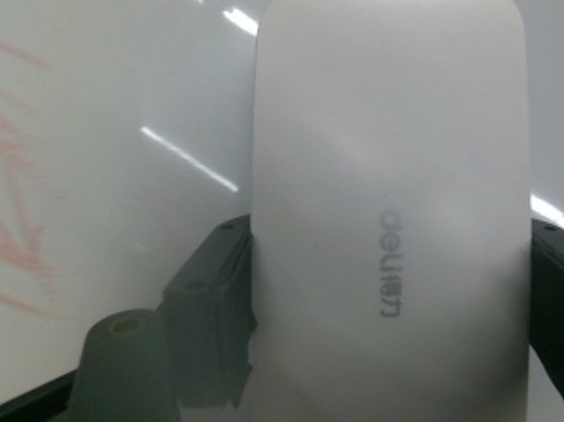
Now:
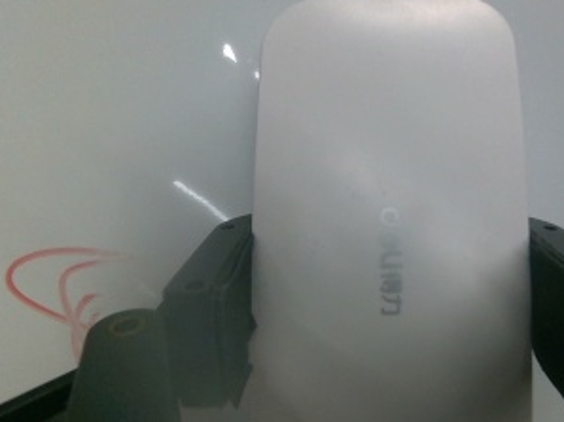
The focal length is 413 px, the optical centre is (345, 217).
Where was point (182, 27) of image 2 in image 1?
out of view
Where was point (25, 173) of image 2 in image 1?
out of view
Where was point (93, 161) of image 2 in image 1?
out of view
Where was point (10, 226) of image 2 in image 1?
out of view
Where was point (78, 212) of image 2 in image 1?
out of view
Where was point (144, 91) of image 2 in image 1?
out of view
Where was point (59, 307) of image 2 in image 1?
out of view
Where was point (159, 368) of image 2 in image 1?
on the gripper
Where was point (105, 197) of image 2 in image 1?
out of view
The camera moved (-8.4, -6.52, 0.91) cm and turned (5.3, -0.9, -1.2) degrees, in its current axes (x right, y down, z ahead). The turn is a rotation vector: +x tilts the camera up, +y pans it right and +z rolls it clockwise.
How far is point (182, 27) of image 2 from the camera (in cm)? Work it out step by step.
Same point in image 1: out of view, so can't triangulate
Depth by eye ≈ 13.2 cm
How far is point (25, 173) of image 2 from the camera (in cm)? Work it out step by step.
Same point in image 1: out of view, so can't triangulate
Depth by eye ≈ 12.6 cm
